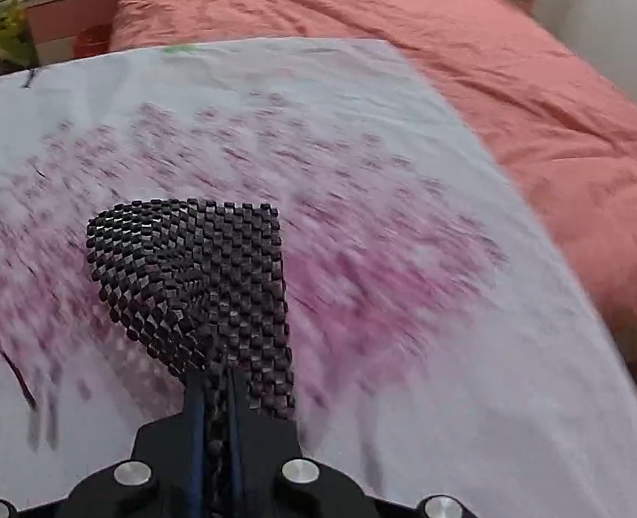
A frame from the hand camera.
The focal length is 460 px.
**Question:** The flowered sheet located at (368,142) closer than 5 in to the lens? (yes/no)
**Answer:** no

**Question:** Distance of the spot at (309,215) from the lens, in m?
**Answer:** 0.189 m

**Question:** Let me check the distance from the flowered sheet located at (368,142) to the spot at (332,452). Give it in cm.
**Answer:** 15.8 cm

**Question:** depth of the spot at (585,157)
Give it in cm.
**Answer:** 76.3 cm

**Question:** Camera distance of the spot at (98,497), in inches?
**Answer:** 2.2 in

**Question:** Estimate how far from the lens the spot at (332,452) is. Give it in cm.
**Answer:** 12.5 cm

